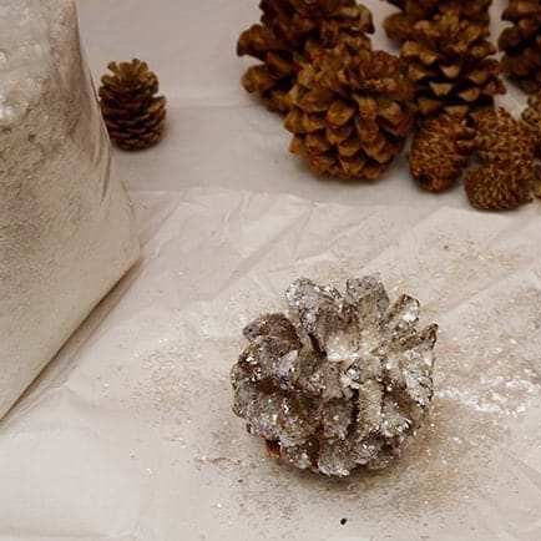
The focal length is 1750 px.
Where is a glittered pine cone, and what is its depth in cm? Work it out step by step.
Pixel: (335, 377)
Endpoints: (248, 426), (433, 324)
Apparent size = sqrt((433 - 248)^2 + (426 - 324)^2) = 211 px
Actual size: about 9.1 cm
Depth = focal length * actual size / apparent size = 1750 * 9.1 / 211 = 75.5 cm
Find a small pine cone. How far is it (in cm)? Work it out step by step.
Pixel: (350, 111)
Endpoints: (333, 175), (368, 49)
Apparent size = sqrt((368 - 333)^2 + (175 - 49)^2) = 131 px
Actual size: about 6.5 cm
Depth = focal length * actual size / apparent size = 1750 * 6.5 / 131 = 86.8 cm
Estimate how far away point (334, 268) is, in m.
0.862
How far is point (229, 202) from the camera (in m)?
0.887
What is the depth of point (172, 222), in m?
0.880
